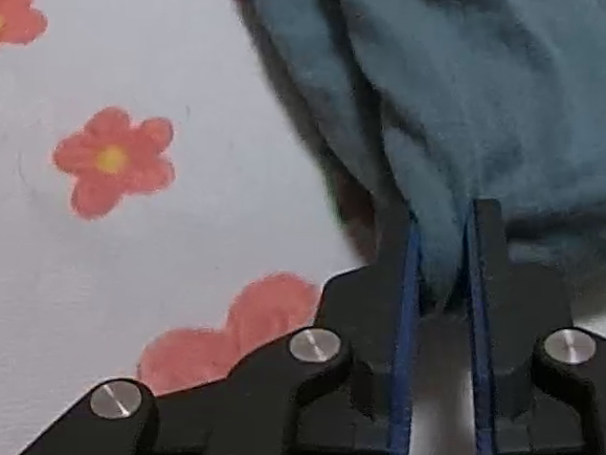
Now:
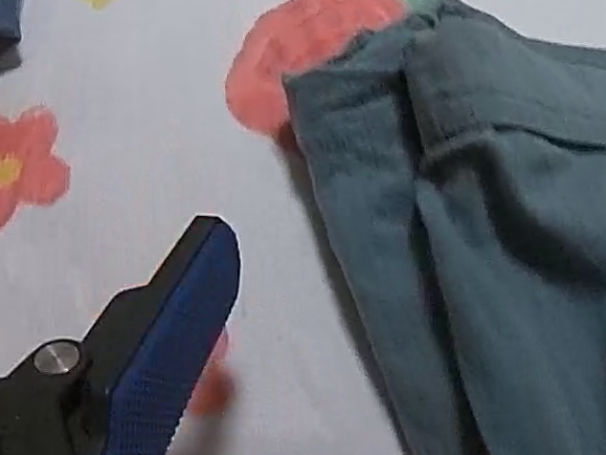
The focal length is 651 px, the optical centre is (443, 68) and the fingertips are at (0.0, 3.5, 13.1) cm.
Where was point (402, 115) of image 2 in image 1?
out of view
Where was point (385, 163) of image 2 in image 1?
out of view
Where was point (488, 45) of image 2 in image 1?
out of view
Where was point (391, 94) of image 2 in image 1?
out of view
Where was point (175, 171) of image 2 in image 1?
[138, 16]
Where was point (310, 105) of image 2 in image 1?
out of view
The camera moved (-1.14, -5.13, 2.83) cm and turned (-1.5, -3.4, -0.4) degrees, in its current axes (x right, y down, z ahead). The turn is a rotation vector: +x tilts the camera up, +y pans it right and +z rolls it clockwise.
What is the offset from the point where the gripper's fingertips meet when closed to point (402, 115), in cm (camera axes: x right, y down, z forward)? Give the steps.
Same point in image 1: out of view, so can't triangulate
Depth: about 16.1 cm
Right of the camera = (x - centre x) * depth / focal length = (402 - 443) * 16.1 / 651 = -1.0 cm
Down from the camera = (y - centre y) * depth / focal length = (115 - 68) * 16.1 / 651 = 1.2 cm
From the fingertips = (right, down, depth) - fingertips = (-1.0, 1.2, 16.1) - (0.0, 3.5, 13.1) = (-1.0, -2.3, 3.0) cm
If I closed now, would that point be between the fingertips? no
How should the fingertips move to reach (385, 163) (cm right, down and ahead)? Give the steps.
Same point in image 1: out of view, so can't triangulate
Depth: about 15.8 cm
Right of the camera = (x - centre x) * depth / focal length = (385 - 443) * 15.8 / 651 = -1.4 cm
Down from the camera = (y - centre y) * depth / focal length = (163 - 68) * 15.8 / 651 = 2.3 cm
From the fingertips = (right, down, depth) - fingertips = (-1.4, 2.3, 15.8) - (0.0, 3.5, 13.1) = (-1.4, -1.2, 2.7) cm
If I closed now, would that point be between the fingertips? no
